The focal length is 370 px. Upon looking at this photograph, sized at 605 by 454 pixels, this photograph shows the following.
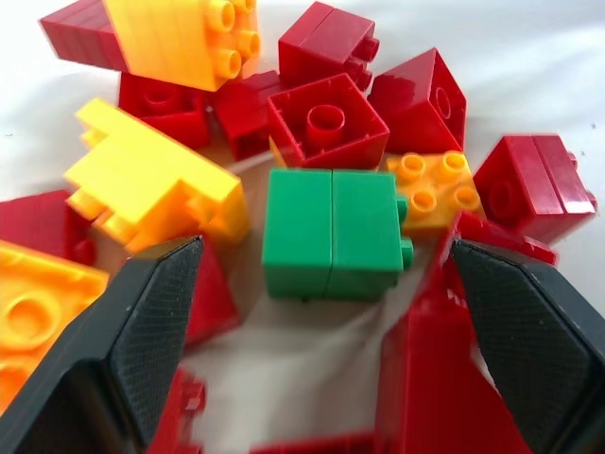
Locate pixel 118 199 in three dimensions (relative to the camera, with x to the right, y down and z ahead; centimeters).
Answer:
(-5.3, -0.9, 10.8)

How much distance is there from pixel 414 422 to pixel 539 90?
0.165m

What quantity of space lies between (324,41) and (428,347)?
118 mm

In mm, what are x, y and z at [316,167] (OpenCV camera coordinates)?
(5, -21, 131)

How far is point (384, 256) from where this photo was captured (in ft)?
0.335

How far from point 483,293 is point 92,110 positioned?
5.23 inches

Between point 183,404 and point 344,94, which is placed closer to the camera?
point 183,404

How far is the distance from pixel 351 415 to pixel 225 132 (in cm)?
10.8

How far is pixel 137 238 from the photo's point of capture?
0.111m

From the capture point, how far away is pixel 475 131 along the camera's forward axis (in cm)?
15.9

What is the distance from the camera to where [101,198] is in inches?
4.27

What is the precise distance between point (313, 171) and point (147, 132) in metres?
0.056

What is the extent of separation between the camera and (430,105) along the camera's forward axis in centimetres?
13.3

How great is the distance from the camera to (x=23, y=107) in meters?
0.169

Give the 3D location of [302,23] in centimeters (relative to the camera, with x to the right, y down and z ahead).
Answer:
(0.0, -8.4, 15.1)

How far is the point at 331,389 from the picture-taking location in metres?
0.111

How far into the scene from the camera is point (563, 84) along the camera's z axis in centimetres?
17.6

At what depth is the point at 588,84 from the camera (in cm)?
17.5

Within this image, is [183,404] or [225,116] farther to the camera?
[225,116]

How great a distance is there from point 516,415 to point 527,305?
22 millimetres
